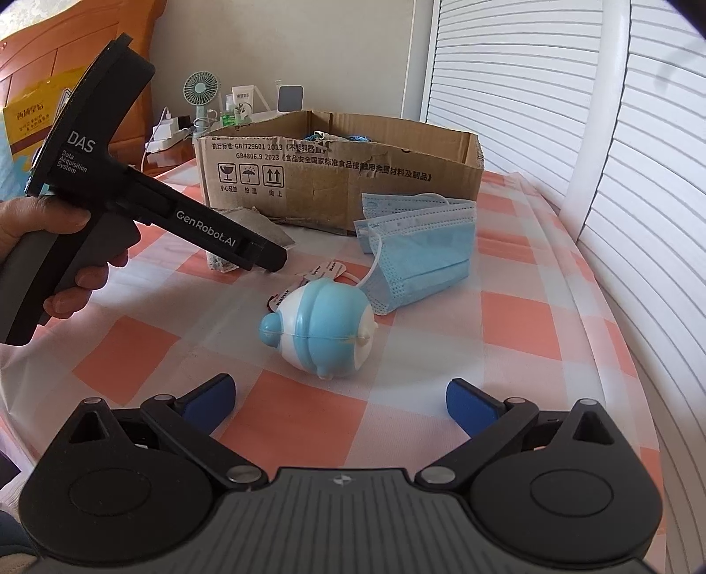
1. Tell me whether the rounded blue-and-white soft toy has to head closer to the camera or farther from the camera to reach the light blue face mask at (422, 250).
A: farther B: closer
A
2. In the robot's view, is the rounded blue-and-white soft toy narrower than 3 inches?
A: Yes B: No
A
